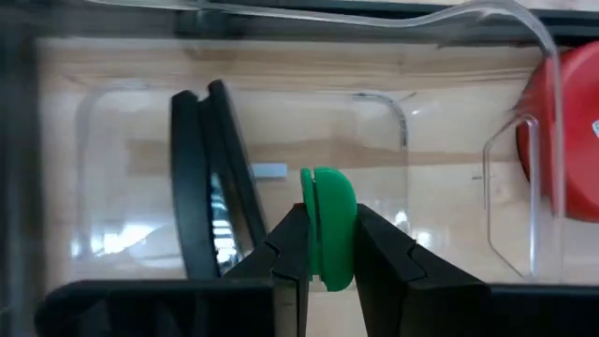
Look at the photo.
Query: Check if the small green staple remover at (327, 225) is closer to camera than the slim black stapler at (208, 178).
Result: yes
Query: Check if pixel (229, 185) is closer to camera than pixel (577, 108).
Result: yes
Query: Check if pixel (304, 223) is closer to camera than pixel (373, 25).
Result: yes
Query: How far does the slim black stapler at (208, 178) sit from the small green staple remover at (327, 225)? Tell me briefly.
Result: Straight line: 4.3 inches.
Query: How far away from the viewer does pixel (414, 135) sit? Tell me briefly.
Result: The camera is 9.2 inches from pixel (414, 135).
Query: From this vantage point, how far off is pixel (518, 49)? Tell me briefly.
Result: That's 9.7 inches.
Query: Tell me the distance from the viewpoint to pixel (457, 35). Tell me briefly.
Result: Close to 9.2 inches.
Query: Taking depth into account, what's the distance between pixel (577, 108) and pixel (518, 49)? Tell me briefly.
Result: About 2.5 inches.
